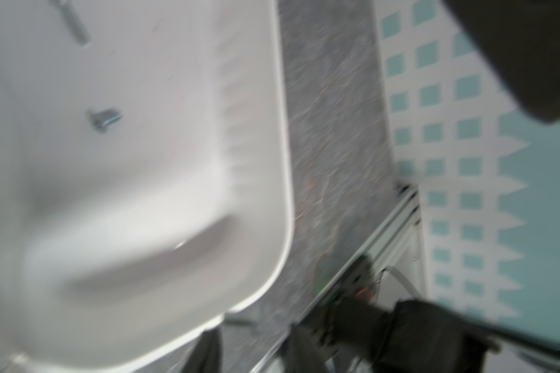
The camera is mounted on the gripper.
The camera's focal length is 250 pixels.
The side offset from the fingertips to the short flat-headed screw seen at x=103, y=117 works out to ninety-three millimetres left.
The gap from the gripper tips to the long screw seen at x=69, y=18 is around one hundred eighty-nine millimetres.
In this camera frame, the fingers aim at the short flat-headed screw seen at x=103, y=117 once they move up.
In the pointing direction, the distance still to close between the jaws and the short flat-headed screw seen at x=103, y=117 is one hundred two millimetres.
